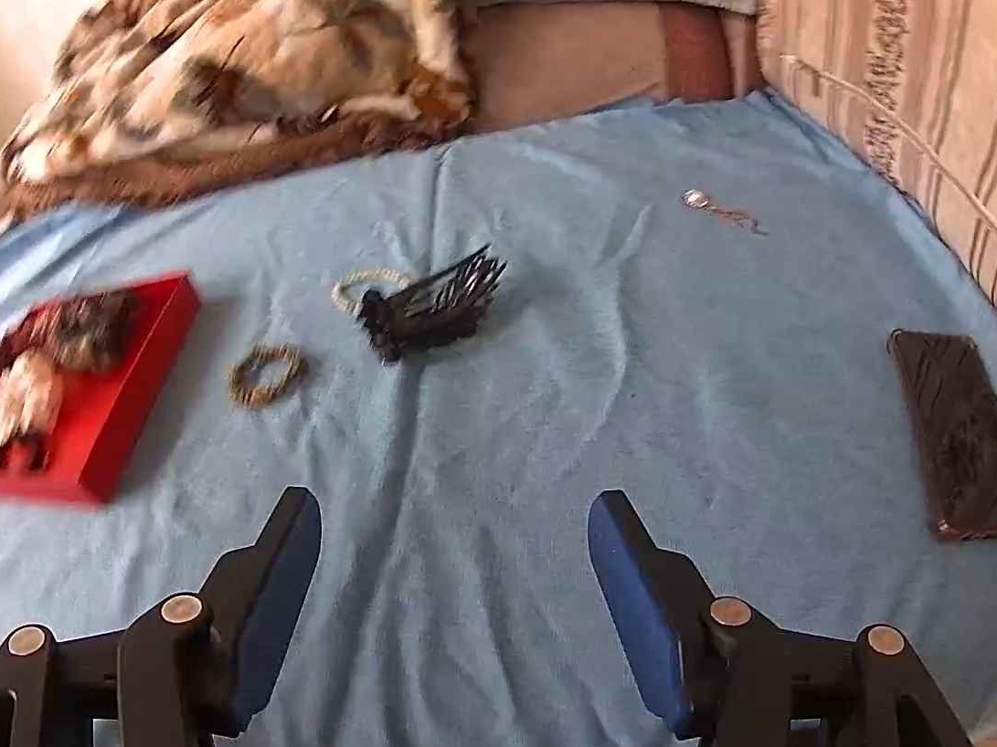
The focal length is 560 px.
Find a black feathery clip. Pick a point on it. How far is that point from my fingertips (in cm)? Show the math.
Where the fingertips would meet: pixel (457, 506), depth ≈ 12.9 cm
Black feathery clip: pixel (440, 309), depth ≈ 37.6 cm
Forward = object depth - fingertip depth = 37.6 - 12.9 = 24.7 cm
Right of the fingertips ≈ -1.0 cm
Down from the fingertips ≈ -6.5 cm
Total distance = √(forward² + right² + down²) = √(24.7² + (-1.0)² + (-6.5)²) = 25.6 cm
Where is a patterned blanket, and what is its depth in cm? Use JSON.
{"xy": [307, 45], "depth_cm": 56.2}
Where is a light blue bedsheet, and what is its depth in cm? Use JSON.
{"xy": [454, 717], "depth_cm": 21.3}
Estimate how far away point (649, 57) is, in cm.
60.8
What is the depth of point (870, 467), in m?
0.246
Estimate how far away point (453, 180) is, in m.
0.568
